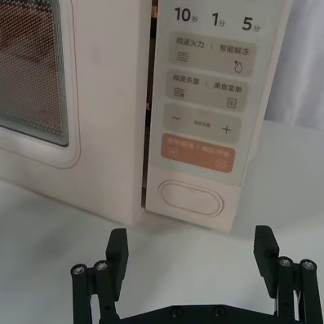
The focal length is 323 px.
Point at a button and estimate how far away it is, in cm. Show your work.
Location: (192, 198)
Opposite edges: (158, 188), (223, 207)
Size in the image = sqrt((223 - 158)^2 + (207 - 188)^2) = 68 px
True size: about 5.8 cm
Distance = focal length * true size / size in the image = 323 * 5.8 / 68 = 27.5 cm
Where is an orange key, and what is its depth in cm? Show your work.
Location: (198, 157)
Opposite edges: (162, 145), (233, 161)
Size in the image = sqrt((233 - 162)^2 + (161 - 145)^2) = 73 px
True size: about 5.8 cm
Distance = focal length * true size / size in the image = 323 * 5.8 / 73 = 25.7 cm
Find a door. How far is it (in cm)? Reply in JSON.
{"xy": [104, 55], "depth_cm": 23.1}
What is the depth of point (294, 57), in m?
0.543
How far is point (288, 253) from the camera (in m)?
0.289
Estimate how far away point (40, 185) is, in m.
0.319
